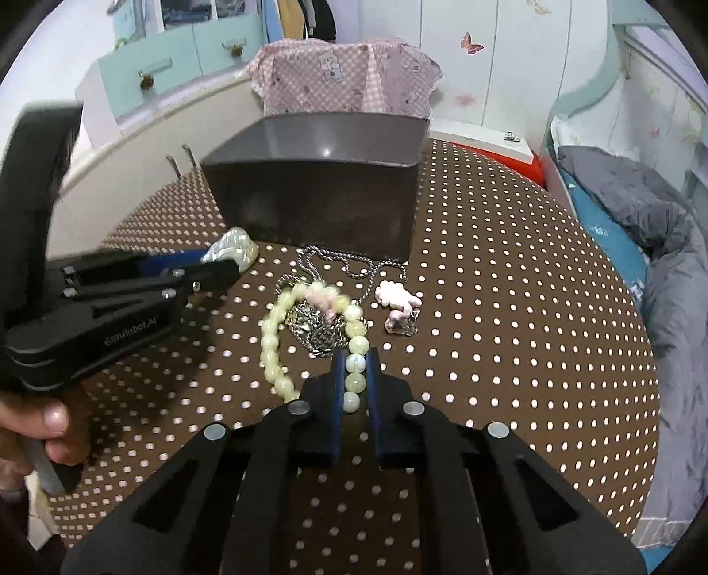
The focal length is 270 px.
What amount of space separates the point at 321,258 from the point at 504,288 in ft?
0.395

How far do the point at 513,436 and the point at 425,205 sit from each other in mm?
188

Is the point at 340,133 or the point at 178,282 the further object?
the point at 340,133

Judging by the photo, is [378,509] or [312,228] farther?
[312,228]

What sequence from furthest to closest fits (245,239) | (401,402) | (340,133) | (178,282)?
(245,239) → (340,133) → (178,282) → (401,402)

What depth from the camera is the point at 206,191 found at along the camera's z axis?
0.844 feet

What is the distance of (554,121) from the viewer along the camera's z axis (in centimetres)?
92.9

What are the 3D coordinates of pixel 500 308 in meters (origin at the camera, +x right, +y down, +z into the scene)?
(0.088, 0.012, 0.146)

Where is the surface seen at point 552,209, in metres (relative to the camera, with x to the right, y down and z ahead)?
(0.192, -0.076, 0.203)

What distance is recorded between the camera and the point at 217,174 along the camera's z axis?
0.506ft

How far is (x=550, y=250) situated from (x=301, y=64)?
3.292ft

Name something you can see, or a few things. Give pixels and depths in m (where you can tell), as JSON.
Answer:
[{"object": "silver chain", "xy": [350, 266]}, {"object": "green bead bracelet", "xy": [358, 345]}, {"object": "pink charm", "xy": [396, 297], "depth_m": 0.148}]

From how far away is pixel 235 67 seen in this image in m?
0.737

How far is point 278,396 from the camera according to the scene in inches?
4.84

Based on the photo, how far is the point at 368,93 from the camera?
0.710 meters

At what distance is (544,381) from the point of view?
0.378 ft

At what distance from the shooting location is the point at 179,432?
10.9cm
